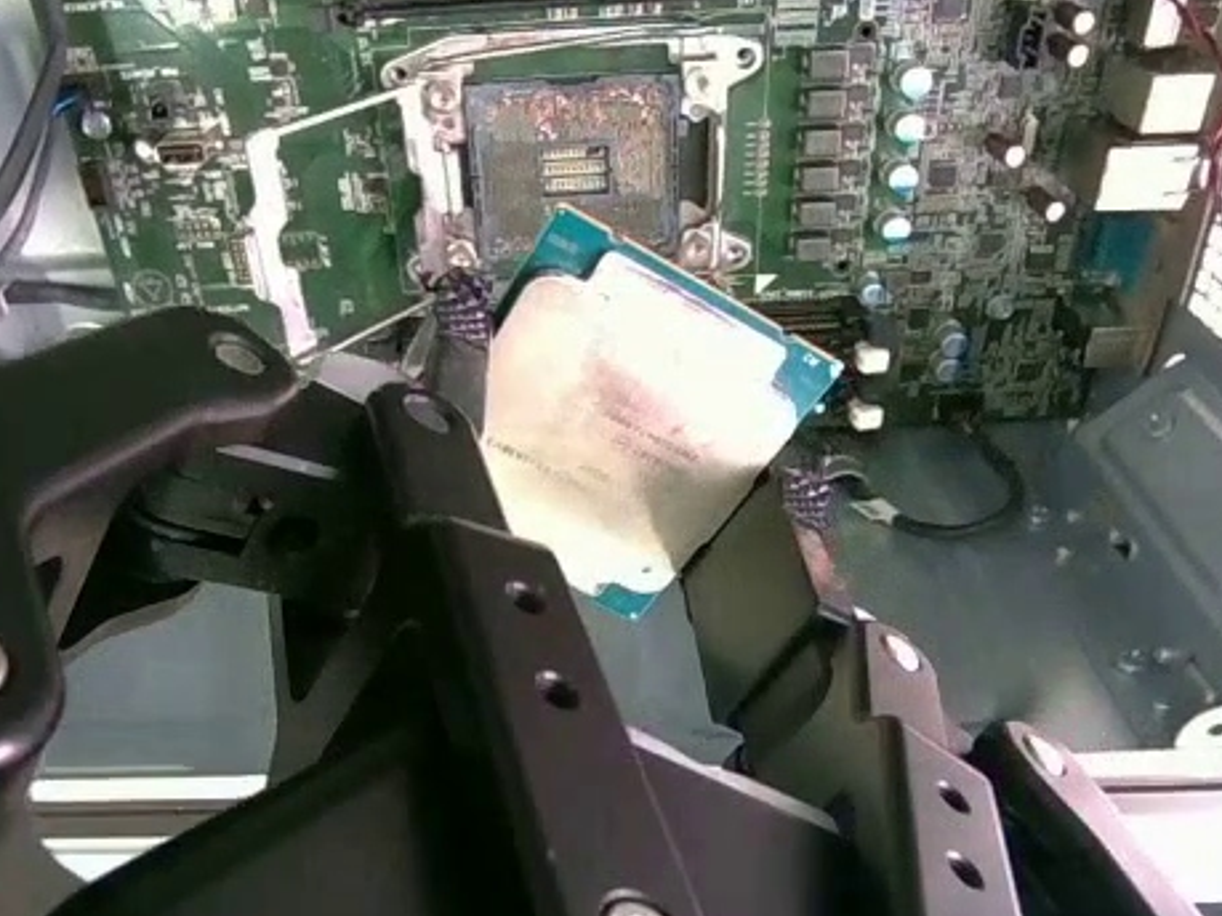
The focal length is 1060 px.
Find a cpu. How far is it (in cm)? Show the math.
Pixel: (648, 440)
Endpoints: (490, 346), (745, 496)
Apparent size = √((745 − 490)² + (496 − 346)²) = 296 px
Physical size ≈ 4.2 cm
Distance from the camera = focal length × physical size ÷ apparent size = 1060 × 4.2 ÷ 296 = 15.0 cm
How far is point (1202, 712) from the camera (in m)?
0.22
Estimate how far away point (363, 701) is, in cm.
9.2
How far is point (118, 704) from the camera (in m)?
0.26
